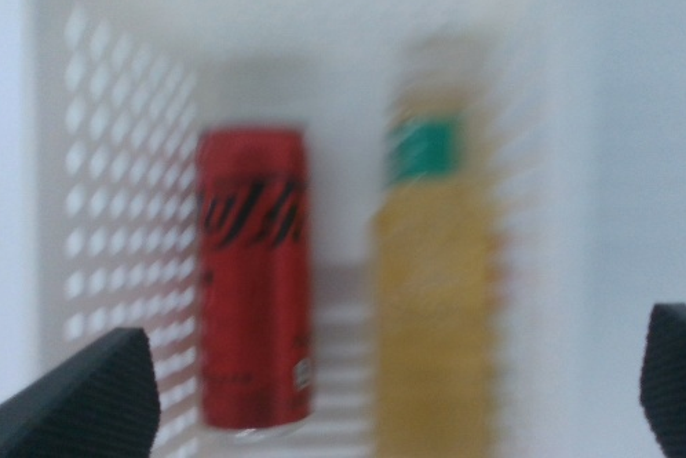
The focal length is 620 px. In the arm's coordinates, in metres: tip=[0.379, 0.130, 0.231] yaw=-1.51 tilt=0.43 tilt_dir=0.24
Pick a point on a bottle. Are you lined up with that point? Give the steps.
Bottle: at (433, 222)
Where the gripper would land: (414, 290)
Error right in the picture ≈ 0.010 m
Error up in the picture ≈ 0.028 m
Picture right, in the arm's axes = (cos(yaw), sin(yaw)) = (cos(-1.51), sin(-1.51)) = (0.061, -0.998)
Picture up, in the arm's axes = (-sin(yaw), cos(yaw)) = (0.998, 0.061)
Move = error right × picture right + error up × picture up = 0.010 × (0.061, -0.998) + 0.028 × (0.998, 0.061) = (0.029, -0.008) m
New position = tip + move = (0.379, 0.130) + (0.029, -0.008) = (0.408, 0.122) m
Distance to move = √(0.029² + (-0.008)²) = 0.030 m
Lined up (within 0.02 m)? 0.030 ≥ 0.02, so no
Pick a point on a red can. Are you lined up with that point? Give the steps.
Red can: at (252, 155)
Where the gripper would land: (414, 290)
Error right in the picture ≈ -0.069 m
Error up in the picture ≈ 0.062 m
Picture right, in the arm's axes = (cos(yaw), sin(yaw)) = (cos(-1.51), sin(-1.51)) = (0.061, -0.998)
Picture up, in the arm's axes = (-sin(yaw), cos(yaw)) = (0.998, 0.061)
Move = error right × picture right + error up × picture up = -0.069 × (0.061, -0.998) + 0.062 × (0.998, 0.061) = (0.058, 0.073) m
New position = tip + move = (0.379, 0.130) + (0.058, 0.073) = (0.437, 0.203) m
Distance to move = √(0.058² + 0.073²) = 0.093 m
Lined up (within 0.02 m)? 0.093 ≥ 0.02, so no
